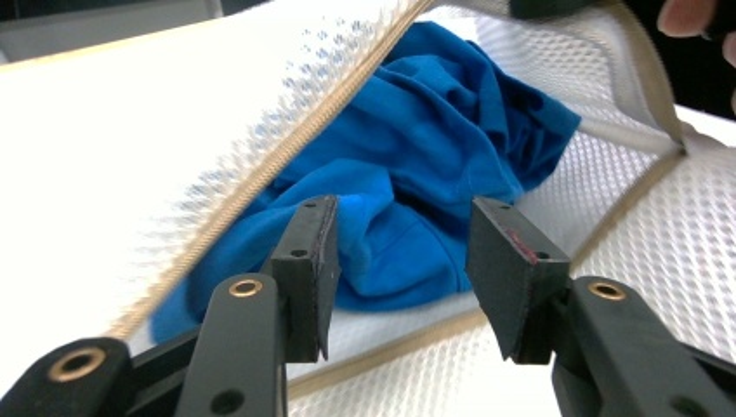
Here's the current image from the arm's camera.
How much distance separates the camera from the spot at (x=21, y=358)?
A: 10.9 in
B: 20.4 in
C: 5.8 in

C

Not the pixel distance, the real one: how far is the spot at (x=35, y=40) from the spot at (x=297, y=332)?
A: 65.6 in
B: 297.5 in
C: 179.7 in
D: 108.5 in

A

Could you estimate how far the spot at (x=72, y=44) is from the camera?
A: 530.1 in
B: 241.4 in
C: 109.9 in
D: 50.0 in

D

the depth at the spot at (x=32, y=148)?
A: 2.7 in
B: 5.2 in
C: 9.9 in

C

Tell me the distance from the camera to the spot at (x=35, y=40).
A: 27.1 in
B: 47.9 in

B

